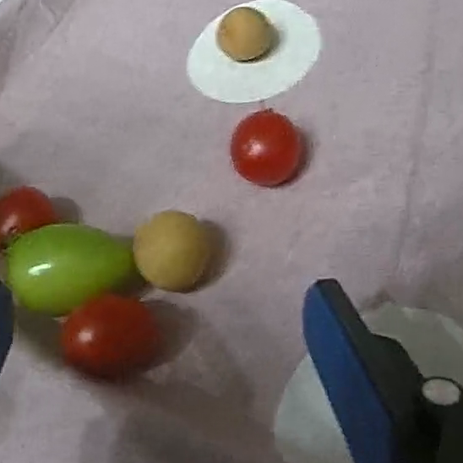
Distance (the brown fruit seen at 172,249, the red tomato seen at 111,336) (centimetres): 3.6
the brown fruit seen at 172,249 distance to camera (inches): 6.7
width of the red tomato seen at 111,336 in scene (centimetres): 3.0
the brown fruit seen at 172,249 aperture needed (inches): 1.0
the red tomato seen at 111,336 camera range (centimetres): 15.1
